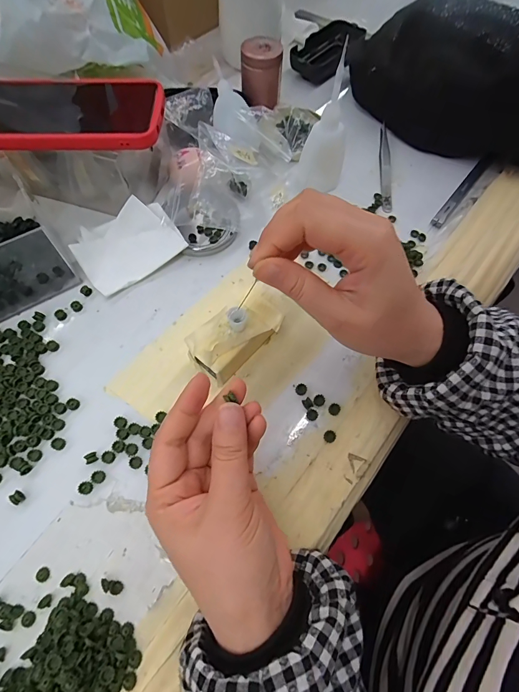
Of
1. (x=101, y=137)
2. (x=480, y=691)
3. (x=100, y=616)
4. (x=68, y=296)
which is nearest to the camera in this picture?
(x=480, y=691)

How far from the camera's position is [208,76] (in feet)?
1.43

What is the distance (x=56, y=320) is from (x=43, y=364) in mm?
41

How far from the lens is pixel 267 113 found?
0.36 meters

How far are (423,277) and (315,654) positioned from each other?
0.969ft

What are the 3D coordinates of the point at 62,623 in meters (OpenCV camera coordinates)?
(-0.117, 0.165, 0.208)

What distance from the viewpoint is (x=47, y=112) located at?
35.3 centimetres

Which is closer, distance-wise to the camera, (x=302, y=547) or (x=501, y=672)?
(x=501, y=672)

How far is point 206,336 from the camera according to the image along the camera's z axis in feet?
0.86

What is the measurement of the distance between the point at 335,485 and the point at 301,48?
53.7cm

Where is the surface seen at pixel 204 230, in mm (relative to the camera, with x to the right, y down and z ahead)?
(-54, -113, 344)

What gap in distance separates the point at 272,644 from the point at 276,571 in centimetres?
3.2

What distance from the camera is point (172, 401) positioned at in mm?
275

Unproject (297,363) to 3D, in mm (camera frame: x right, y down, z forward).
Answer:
(32, 15, 289)

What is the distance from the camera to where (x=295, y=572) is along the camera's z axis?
221 mm

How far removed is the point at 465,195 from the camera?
37.0 cm

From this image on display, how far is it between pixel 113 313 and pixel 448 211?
1.108 feet

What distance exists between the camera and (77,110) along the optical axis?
1.223ft

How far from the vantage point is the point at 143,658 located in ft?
0.68

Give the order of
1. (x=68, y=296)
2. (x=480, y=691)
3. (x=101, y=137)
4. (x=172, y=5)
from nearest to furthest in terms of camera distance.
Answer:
(x=480, y=691)
(x=101, y=137)
(x=68, y=296)
(x=172, y=5)

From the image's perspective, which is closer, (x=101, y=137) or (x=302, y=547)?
(x=302, y=547)

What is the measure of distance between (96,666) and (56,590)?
0.05 metres
